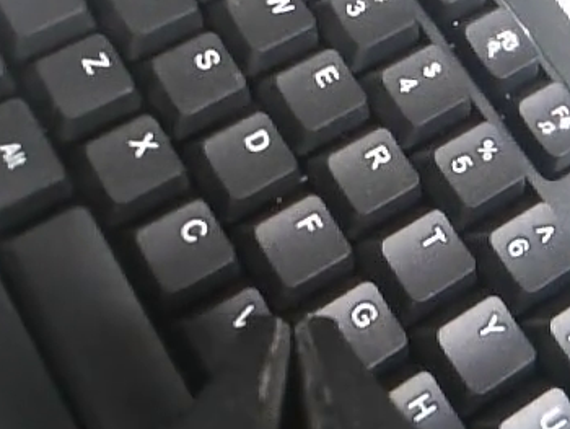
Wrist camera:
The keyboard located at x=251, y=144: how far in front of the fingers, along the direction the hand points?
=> 4.6 cm.
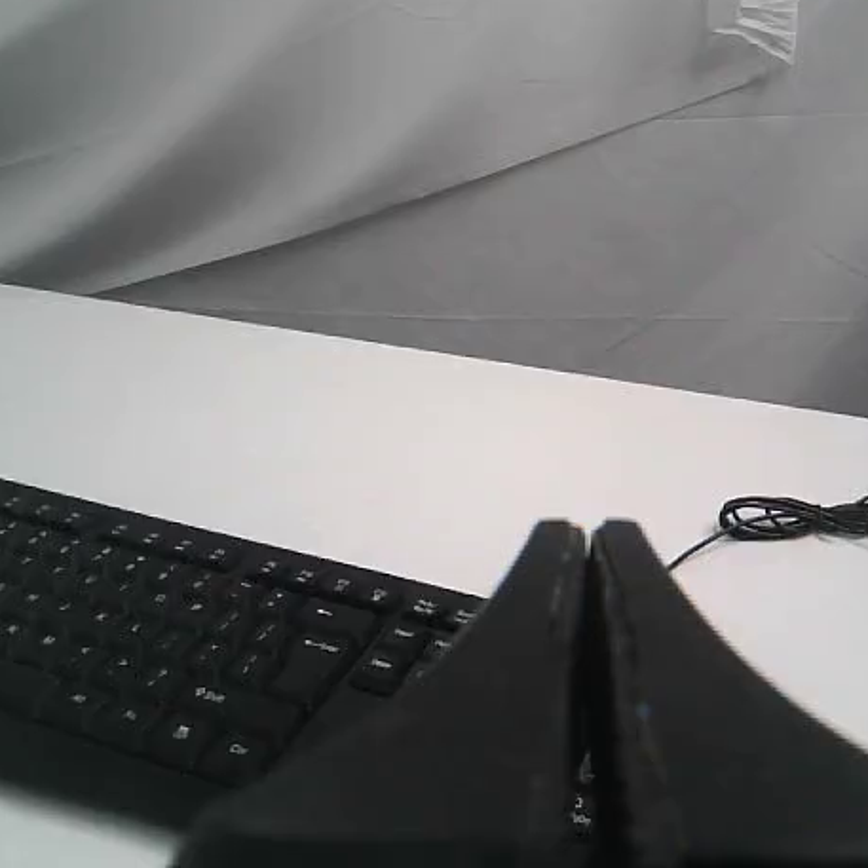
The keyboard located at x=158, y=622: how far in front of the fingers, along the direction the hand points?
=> 24.3 cm.
